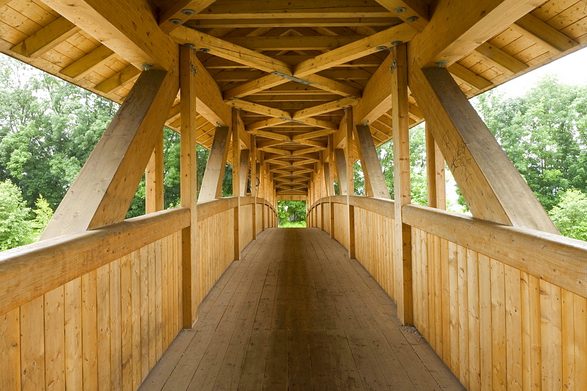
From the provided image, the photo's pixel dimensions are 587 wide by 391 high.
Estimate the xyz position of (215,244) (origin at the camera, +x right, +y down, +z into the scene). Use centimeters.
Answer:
(-105, 66, 519)

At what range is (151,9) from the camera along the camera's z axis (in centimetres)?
318

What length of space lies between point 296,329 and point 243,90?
3.89 meters

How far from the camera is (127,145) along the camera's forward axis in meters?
2.52

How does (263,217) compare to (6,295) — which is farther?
(263,217)

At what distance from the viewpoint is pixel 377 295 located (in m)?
4.56

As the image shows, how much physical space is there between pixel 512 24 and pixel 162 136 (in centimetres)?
328

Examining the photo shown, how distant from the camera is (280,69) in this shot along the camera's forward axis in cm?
495

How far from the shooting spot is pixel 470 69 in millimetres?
4141

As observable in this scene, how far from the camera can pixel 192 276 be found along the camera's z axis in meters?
3.73

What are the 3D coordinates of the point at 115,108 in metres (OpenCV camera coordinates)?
(-10.76, -5.25, 23.31)

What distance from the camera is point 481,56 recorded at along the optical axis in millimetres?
3676

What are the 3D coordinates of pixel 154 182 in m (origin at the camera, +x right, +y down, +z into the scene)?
(-1.73, -0.16, 4.82)

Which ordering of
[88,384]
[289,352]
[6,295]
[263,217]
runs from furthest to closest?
[263,217] → [289,352] → [88,384] → [6,295]

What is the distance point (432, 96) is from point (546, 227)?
1.45 meters

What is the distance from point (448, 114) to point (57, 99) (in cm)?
2573

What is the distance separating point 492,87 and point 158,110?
3.42 m

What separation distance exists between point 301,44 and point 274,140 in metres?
6.88

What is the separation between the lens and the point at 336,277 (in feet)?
18.0

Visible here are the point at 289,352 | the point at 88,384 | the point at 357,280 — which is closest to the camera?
the point at 88,384

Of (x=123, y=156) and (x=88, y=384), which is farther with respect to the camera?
(x=123, y=156)

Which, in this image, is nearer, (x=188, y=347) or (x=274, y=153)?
(x=188, y=347)

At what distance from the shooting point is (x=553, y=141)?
629 inches
